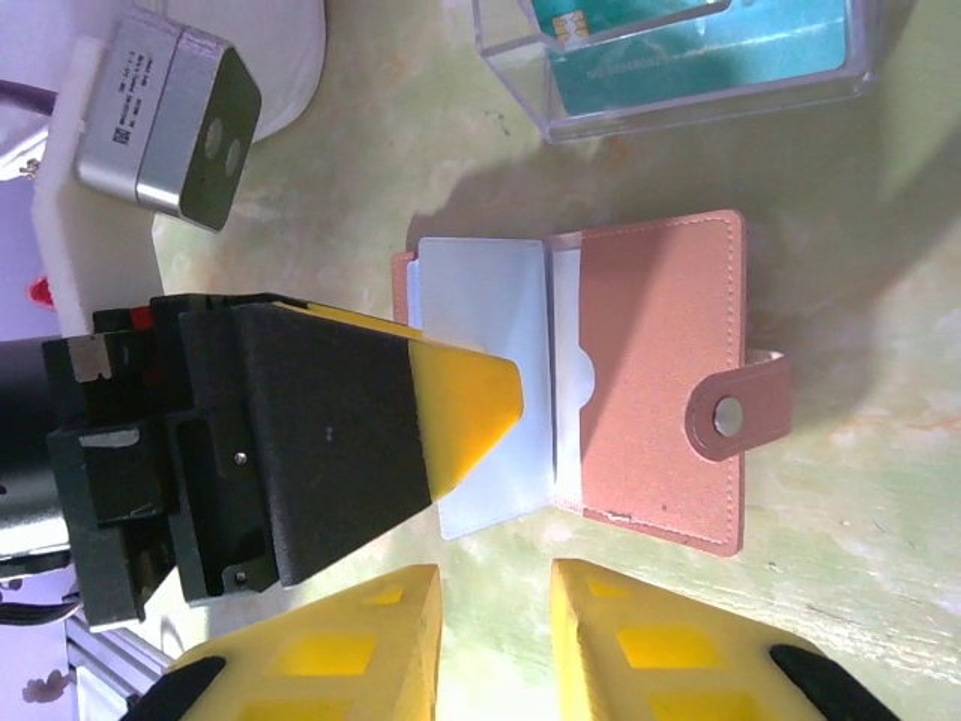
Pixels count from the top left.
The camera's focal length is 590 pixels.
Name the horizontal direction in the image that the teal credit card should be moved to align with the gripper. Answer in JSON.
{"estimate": "left"}
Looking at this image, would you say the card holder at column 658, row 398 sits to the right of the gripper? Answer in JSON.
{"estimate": true}
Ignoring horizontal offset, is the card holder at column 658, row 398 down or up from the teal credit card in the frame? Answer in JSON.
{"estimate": "down"}
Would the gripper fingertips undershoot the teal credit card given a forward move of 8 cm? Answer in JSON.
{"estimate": true}
